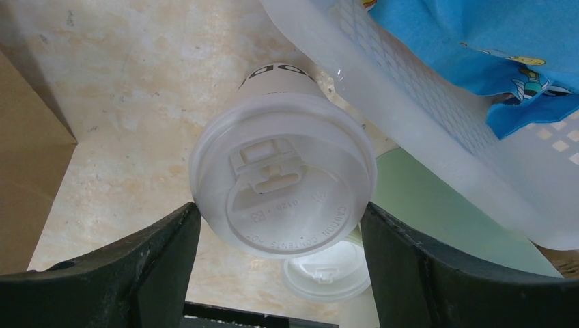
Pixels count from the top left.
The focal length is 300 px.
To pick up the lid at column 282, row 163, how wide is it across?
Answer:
8.1 cm.
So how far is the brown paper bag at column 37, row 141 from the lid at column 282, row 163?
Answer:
19.7 cm.
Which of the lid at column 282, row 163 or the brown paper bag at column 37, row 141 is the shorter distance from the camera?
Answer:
The lid.
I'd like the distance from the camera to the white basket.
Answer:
12.0 cm.
